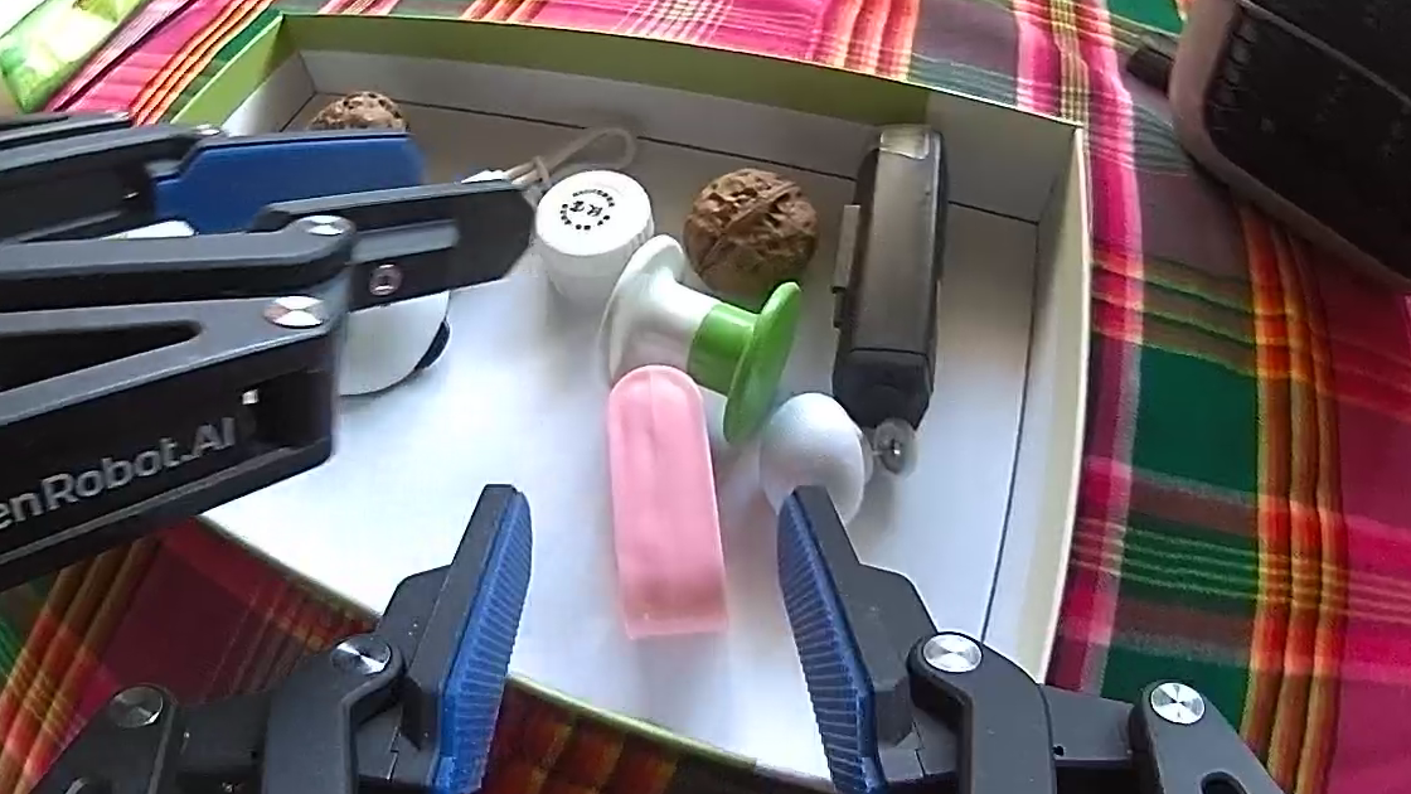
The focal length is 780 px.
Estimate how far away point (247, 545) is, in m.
0.118
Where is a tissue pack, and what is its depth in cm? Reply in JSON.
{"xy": [61, 18], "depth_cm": 28.6}
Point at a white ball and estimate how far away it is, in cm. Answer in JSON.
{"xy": [816, 444], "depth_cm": 13.1}
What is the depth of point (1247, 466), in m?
0.139
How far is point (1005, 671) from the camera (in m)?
0.072
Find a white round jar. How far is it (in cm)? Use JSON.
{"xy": [595, 217], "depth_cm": 17.5}
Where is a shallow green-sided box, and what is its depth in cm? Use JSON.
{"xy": [1061, 350], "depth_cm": 13.7}
